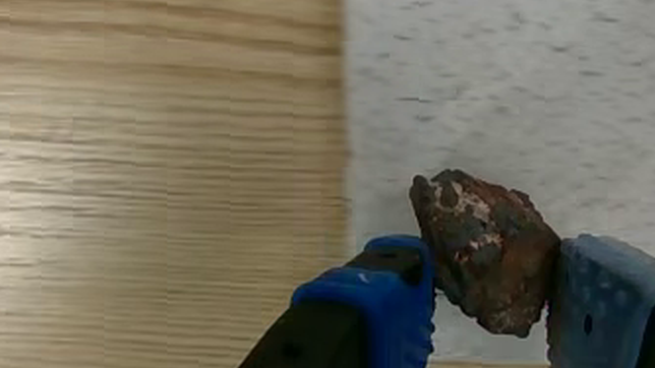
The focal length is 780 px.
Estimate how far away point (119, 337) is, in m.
0.149
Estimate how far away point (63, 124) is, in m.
0.129
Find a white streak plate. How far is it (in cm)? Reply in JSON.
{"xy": [577, 26], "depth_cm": 10.7}
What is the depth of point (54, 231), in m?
0.139
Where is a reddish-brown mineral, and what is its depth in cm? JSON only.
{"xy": [482, 248], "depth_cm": 12.7}
